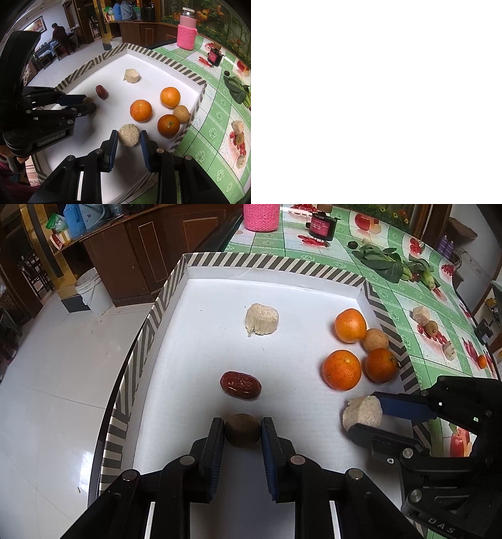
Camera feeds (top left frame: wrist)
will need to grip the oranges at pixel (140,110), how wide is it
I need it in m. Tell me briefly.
Around 0.031 m across.

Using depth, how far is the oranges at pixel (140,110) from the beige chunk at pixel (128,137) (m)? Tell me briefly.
0.038 m or so.

